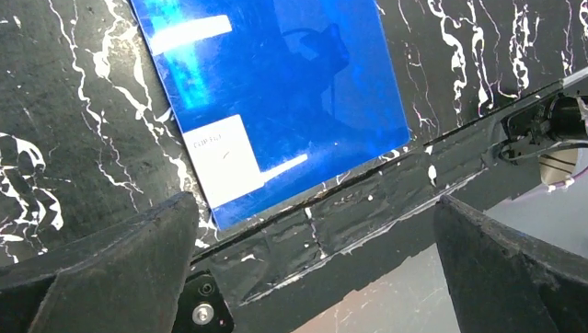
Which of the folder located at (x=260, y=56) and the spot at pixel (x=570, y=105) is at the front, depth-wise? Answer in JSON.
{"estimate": "folder located at (x=260, y=56)"}
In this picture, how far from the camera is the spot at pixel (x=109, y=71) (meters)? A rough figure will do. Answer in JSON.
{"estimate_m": 0.34}
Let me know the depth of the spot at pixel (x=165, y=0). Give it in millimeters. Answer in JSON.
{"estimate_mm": 344}
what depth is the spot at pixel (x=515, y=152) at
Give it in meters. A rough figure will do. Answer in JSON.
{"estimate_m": 0.52}
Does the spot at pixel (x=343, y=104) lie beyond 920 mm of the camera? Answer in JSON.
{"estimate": false}
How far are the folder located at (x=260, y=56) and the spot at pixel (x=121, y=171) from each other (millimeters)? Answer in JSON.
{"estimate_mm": 162}
